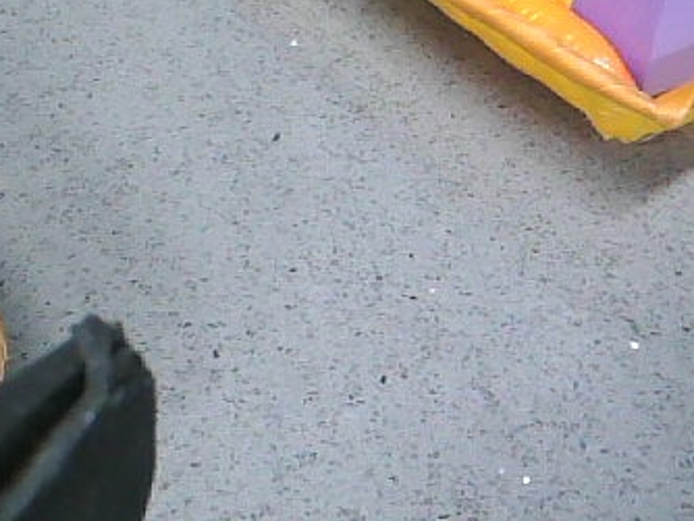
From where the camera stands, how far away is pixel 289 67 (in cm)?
49.0

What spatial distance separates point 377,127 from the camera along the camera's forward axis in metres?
0.461

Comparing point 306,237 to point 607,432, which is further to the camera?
point 306,237

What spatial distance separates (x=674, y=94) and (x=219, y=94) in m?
0.213

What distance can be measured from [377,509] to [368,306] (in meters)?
0.083

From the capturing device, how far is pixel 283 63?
492mm

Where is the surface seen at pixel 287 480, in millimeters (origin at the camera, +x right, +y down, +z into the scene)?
(-19, 73, 350)

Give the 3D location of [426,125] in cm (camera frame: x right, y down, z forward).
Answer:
(3.6, -6.2, 46.1)

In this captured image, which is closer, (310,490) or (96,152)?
(310,490)

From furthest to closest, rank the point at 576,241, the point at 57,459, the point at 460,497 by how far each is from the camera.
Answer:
the point at 576,241, the point at 460,497, the point at 57,459

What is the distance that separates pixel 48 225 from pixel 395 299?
0.145 metres

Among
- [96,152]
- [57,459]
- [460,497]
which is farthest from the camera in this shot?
[96,152]

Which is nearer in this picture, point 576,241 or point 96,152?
point 576,241

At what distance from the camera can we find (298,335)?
38.8 cm

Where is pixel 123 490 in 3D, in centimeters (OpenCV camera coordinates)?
(-2.1, 2.2, 10.4)

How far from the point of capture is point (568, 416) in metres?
0.361

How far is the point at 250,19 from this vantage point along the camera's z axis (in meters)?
0.515

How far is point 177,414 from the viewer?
368 millimetres

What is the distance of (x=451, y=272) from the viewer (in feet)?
1.328

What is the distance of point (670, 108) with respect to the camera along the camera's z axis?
363 mm

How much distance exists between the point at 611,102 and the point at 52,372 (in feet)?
1.033

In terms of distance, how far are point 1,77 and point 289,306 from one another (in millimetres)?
195

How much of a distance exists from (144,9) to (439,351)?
0.255 m
